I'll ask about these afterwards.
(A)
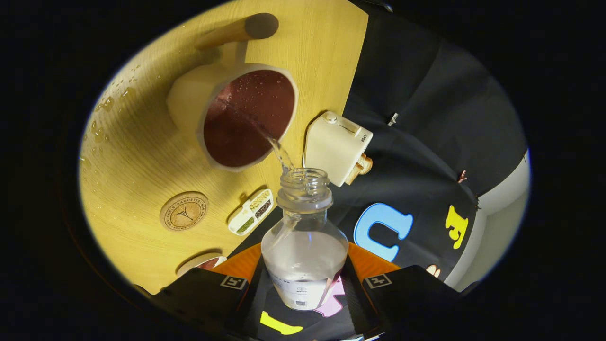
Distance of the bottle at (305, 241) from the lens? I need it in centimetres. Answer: 9.2
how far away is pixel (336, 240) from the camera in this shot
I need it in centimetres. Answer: 9.8
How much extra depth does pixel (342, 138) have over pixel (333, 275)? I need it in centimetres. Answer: 26.6
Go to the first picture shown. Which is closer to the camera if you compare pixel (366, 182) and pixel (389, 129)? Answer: pixel (366, 182)
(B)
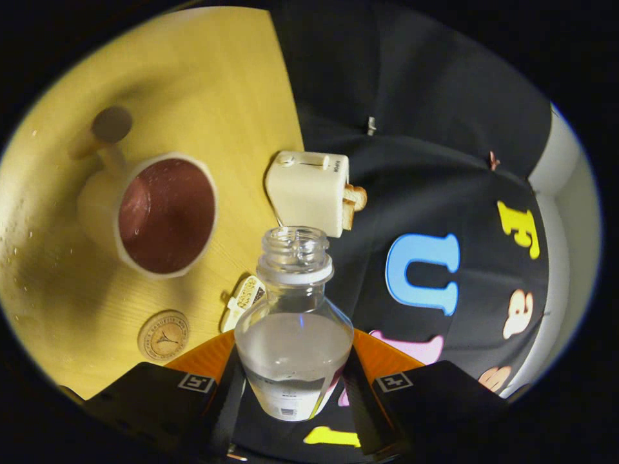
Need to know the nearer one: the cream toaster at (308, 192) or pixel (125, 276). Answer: pixel (125, 276)
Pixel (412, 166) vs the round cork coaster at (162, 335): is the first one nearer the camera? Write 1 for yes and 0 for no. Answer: 0
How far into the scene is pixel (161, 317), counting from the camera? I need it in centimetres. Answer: 18.5
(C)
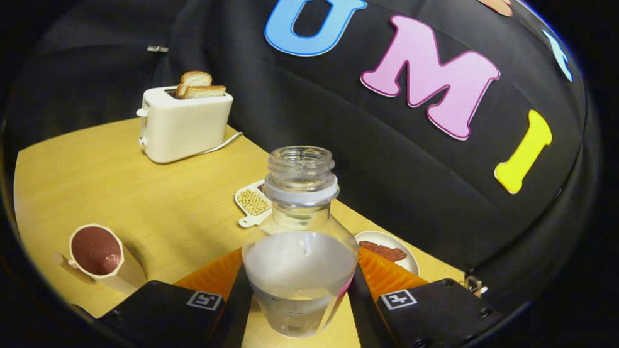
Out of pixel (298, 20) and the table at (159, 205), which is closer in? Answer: table at (159, 205)
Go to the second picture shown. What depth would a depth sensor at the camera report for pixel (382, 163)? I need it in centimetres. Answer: 87.7
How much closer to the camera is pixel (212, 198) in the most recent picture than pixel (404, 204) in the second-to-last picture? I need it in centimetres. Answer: 39.8
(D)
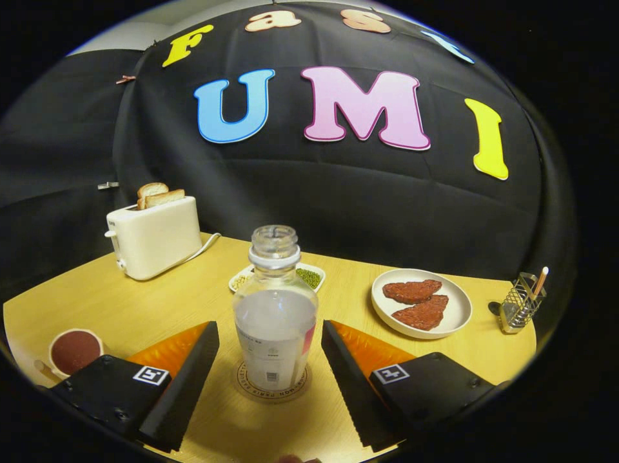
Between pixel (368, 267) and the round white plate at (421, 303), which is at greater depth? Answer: pixel (368, 267)
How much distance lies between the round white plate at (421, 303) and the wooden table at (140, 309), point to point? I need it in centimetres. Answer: 48.8
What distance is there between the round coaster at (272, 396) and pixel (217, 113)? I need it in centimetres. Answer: 79.8
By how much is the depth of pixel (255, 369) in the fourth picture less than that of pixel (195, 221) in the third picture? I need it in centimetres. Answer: 17.5
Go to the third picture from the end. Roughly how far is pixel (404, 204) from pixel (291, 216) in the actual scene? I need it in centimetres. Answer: 51.1
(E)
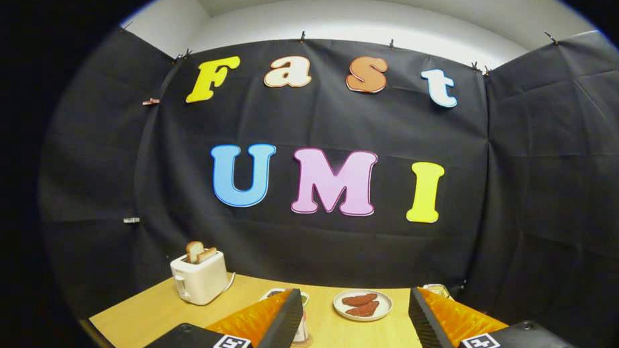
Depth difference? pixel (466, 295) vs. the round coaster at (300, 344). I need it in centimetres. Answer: 38.2
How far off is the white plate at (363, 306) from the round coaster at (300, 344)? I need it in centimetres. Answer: 28.0
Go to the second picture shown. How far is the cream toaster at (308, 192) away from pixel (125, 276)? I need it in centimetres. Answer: 32.7
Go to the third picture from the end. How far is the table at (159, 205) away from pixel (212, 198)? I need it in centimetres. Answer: 10.7
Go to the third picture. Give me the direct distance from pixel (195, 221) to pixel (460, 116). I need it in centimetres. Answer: 66.6
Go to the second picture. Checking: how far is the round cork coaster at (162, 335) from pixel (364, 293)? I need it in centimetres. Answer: 57.0
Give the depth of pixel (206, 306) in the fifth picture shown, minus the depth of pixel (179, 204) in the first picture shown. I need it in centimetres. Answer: 39.5
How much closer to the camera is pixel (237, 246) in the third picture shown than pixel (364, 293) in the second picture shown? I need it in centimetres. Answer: 32.7
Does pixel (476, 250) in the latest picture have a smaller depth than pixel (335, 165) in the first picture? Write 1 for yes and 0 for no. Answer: 0
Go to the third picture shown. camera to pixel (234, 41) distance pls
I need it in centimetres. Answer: 56.5
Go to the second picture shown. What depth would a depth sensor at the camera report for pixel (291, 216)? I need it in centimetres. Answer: 47.3
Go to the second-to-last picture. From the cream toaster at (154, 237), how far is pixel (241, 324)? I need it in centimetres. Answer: 35.4
